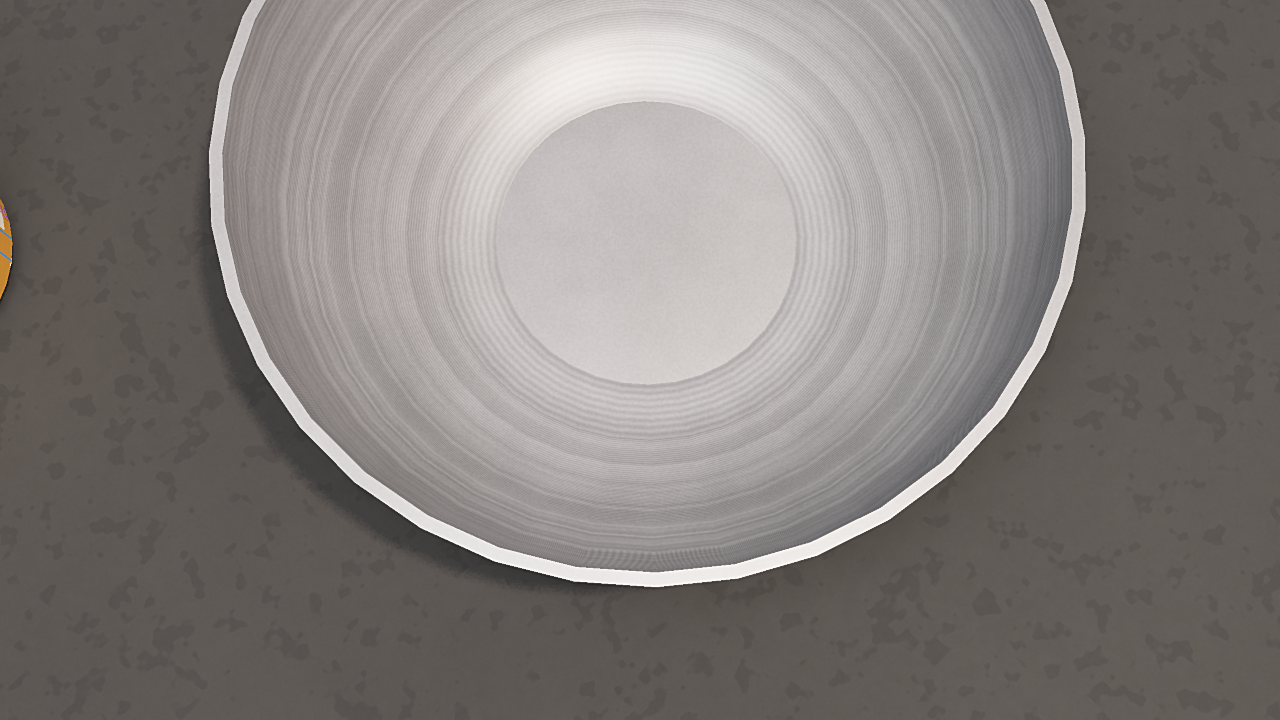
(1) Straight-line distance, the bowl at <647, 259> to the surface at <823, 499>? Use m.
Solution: approx. 0.088 m
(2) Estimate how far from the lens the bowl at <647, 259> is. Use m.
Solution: approx. 0.392 m
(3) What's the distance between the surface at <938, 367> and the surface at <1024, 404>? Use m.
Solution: approx. 0.043 m
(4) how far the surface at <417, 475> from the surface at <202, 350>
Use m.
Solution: approx. 0.087 m
